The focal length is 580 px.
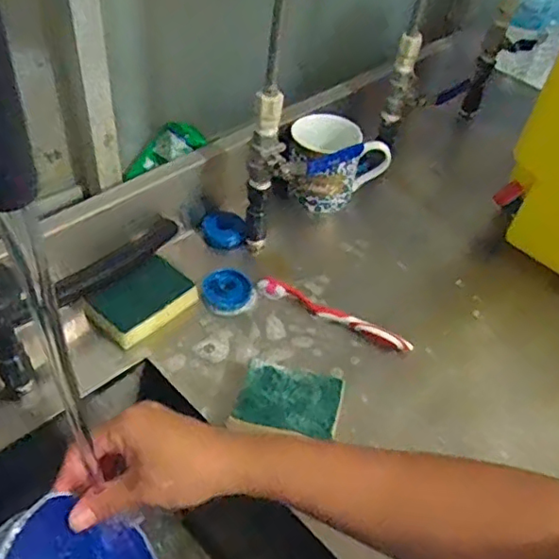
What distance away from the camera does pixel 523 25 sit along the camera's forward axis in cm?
105.0

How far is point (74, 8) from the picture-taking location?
0.556m

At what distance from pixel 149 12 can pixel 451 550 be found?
1.944 feet

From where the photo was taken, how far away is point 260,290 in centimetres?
66.7

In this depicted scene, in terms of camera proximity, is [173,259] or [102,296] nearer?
[102,296]

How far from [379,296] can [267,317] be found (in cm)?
14.1

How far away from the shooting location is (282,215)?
0.765 metres

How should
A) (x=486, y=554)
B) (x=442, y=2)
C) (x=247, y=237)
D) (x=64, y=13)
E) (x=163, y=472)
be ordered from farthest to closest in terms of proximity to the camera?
(x=442, y=2) > (x=247, y=237) > (x=64, y=13) > (x=163, y=472) > (x=486, y=554)

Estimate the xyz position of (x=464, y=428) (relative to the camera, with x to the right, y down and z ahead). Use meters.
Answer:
(0.185, 0.149, 0.585)

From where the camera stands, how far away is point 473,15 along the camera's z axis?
0.988m

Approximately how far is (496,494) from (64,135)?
586mm

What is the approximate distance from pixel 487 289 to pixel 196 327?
0.349 meters

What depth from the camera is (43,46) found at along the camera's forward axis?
606 mm

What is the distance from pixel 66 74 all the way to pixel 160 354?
314 mm

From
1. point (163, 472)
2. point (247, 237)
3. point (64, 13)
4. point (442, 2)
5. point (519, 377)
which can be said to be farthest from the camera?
point (442, 2)

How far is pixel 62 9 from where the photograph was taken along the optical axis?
0.560 meters

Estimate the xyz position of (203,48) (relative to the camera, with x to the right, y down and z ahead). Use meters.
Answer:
(-0.089, -0.271, 0.684)

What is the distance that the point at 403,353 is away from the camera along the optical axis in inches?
24.81

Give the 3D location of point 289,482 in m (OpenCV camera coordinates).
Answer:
(0.006, 0.124, 0.356)

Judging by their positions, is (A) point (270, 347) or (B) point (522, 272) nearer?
(A) point (270, 347)

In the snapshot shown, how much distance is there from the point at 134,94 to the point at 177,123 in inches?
2.54

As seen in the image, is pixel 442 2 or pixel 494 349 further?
pixel 442 2

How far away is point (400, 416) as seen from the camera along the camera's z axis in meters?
0.588
